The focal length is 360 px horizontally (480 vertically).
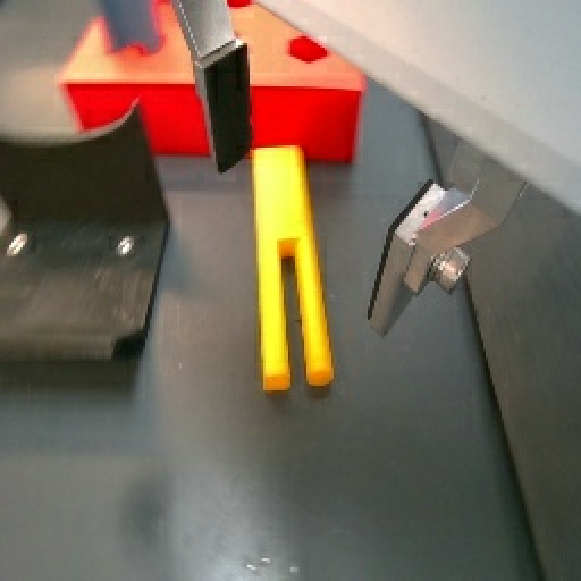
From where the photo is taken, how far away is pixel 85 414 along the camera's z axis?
7.85 inches

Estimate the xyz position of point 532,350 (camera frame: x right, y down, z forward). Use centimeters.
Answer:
(13.2, 2.4, 18.6)

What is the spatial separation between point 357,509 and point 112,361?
0.15m

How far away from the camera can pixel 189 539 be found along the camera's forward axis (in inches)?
6.71

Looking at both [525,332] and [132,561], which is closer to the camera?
[132,561]

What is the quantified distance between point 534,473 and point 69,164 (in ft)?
0.97

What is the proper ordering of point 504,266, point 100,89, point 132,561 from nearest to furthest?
1. point 132,561
2. point 504,266
3. point 100,89

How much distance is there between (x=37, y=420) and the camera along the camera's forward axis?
198 mm

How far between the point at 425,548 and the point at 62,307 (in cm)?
23.1

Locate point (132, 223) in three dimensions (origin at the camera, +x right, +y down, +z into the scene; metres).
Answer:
(-0.109, -0.036, 0.256)

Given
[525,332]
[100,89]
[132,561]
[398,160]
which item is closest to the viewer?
[132,561]

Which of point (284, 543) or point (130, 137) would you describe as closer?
point (284, 543)

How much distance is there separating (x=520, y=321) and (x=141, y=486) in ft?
0.70

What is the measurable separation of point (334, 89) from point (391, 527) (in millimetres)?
215

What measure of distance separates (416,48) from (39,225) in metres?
0.28

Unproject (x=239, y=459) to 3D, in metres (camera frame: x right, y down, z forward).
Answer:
(-0.023, 0.067, 0.187)

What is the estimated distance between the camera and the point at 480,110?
62 millimetres

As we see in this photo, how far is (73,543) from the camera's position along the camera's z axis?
170 mm

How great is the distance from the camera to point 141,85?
0.26 meters

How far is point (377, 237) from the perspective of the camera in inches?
10.12

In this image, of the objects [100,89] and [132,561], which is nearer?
[132,561]

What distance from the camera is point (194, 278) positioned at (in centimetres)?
24.2

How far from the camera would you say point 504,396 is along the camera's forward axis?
189mm
